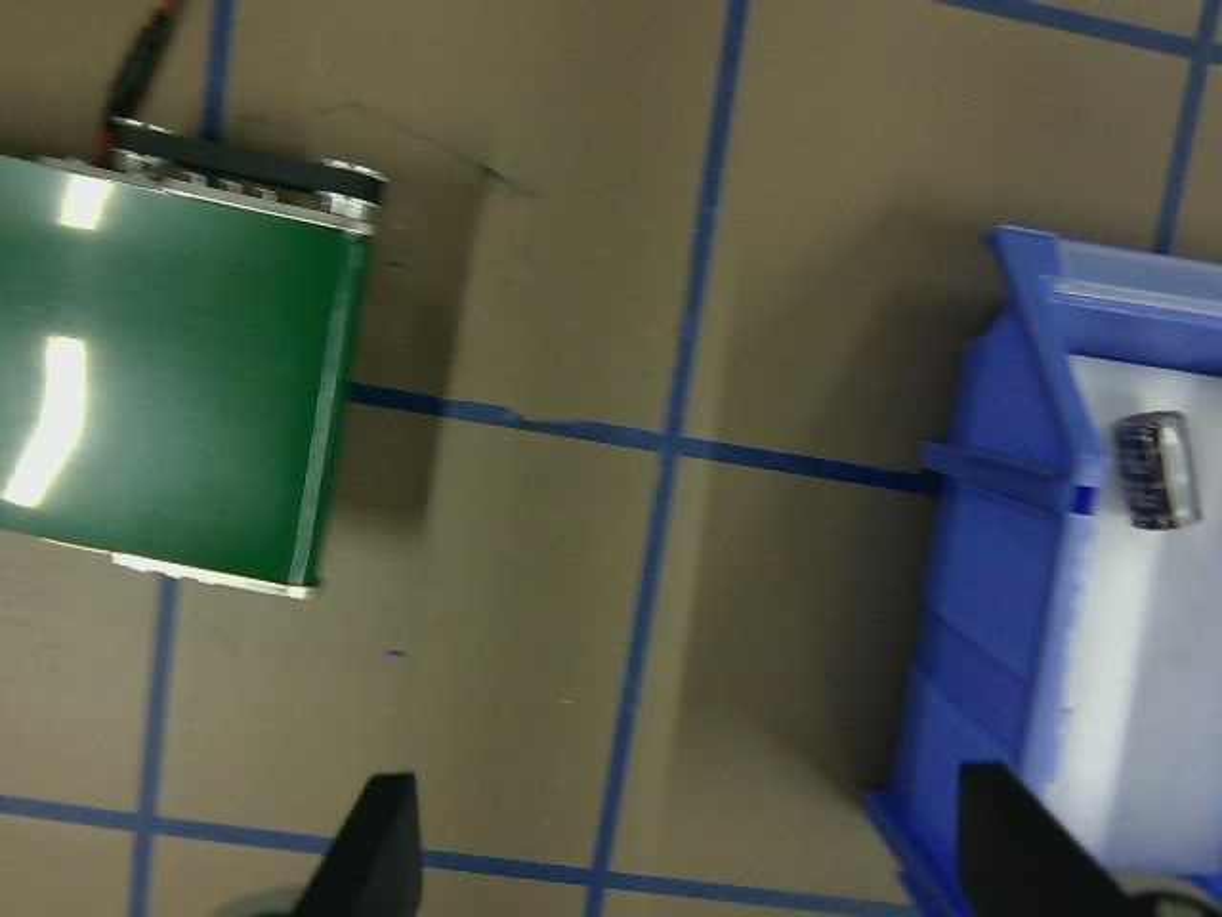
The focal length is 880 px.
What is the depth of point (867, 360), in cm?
45.2
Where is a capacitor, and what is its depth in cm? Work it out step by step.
Position in the image: (1158, 469)
Opposite edges: (1146, 414), (1164, 529)
Apparent size = sqrt((1164 - 1146)^2 + (529 - 414)^2) = 116 px
True size ≈ 6.0 cm
Depth = focal length * true size / apparent size = 880 * 6.0 / 116 = 45.5 cm
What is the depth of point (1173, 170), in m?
0.45
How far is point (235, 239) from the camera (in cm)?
35.9
